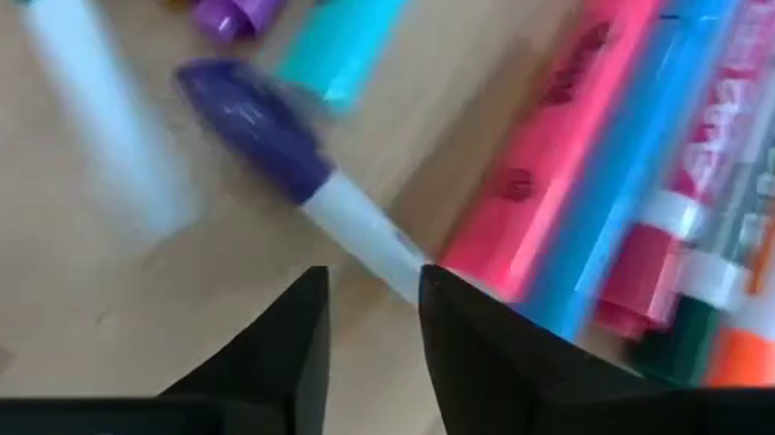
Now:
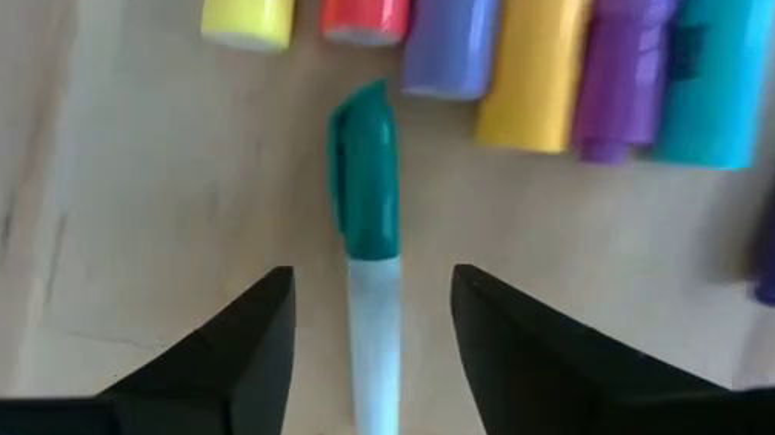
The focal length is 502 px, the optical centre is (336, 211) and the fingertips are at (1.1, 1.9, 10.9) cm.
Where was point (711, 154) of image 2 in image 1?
[316, 75]
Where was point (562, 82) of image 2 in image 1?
out of view
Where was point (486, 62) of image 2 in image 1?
out of view
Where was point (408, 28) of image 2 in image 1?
out of view
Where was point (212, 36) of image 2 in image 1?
out of view
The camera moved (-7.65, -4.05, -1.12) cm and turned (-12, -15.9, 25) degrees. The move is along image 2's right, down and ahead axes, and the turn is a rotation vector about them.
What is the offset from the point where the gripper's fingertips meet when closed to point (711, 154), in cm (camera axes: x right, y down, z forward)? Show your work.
In image 1: (316, 75)
Lens distortion: small
With the camera's turn undone = (316, 75) rotated by (12, 15.9, -25) degrees = (371, -53)
Shift in x = 371 - 711 = -340 px
Pixels from centre = 371 - 336 = 35 px
Depth = (focal length · move right - pixels from centre · move ahead) / shift = (502 · (-7.65) - 35 · (-1.12)) / (-340) = (-3840.3 - (-39.2)) / (-340) = -3801.1 / (-340) = 11.2 cm
Right of the camera = (x - centre x) · depth / focal length = (711 - 336) · 11.2 / 502 = 8.4 cm
Down from the camera = (y - centre y) · depth / focal length = (154 - 211) · 11.2 / 502 = -1.3 cm
Offset = (right, down, depth) - fingertips = (8.4, -1.3, 11.2) - (1.1, 1.9, 10.9) = (7.3, -3.2, 0.3) cm
Between the fingers? no
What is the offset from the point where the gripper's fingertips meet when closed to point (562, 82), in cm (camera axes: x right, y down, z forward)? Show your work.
In image 1: out of view, so can't triangulate
Estimated depth ≈ 10.2 cm
Right of the camera = (x - centre x) · depth / focal length = (562 - 336) · 10.2 / 502 = 4.6 cm
Down from the camera = (y - centre y) · depth / focal length = (82 - 211) · 10.2 / 502 = -2.6 cm
Offset = (right, down, depth) - fingertips = (4.6, -2.6, 10.2) - (1.1, 1.9, 10.9) = (3.5, -4.5, -0.7) cm
Between the fingers? no
